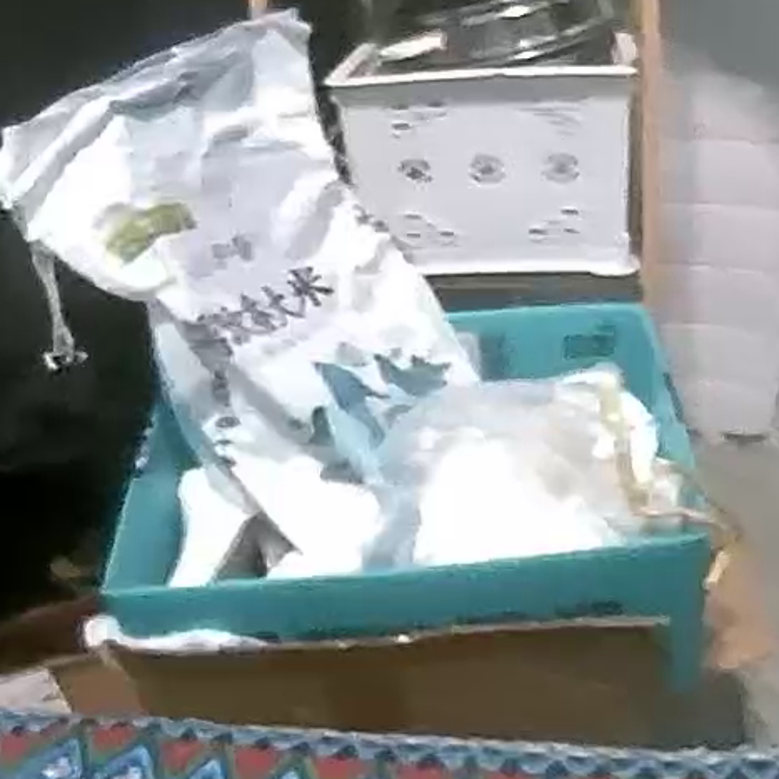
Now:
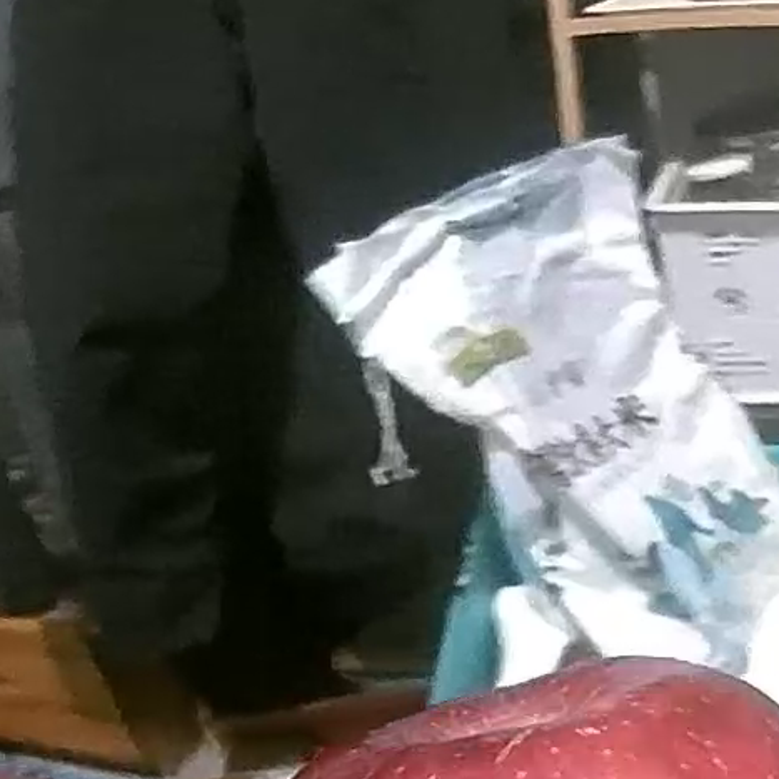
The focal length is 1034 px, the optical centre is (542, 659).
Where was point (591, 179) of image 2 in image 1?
[263, 54]
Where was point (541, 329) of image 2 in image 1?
[210, 204]
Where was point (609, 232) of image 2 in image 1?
[281, 106]
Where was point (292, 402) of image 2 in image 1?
out of view
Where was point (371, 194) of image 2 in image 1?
[46, 85]
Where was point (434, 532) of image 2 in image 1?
[121, 420]
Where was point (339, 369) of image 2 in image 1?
[16, 259]
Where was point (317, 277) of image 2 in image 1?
out of view
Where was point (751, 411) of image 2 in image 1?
[437, 280]
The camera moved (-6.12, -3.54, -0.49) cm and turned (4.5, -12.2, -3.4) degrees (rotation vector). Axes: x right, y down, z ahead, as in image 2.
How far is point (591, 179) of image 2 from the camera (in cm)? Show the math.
Same point in image 1: (263, 54)
Lens distortion: too large to triangulate
Depth by eye: about 60.5 cm
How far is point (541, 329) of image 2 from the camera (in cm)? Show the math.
Same point in image 1: (210, 204)
Lens distortion: too large to triangulate
Depth by eye: about 61.7 cm
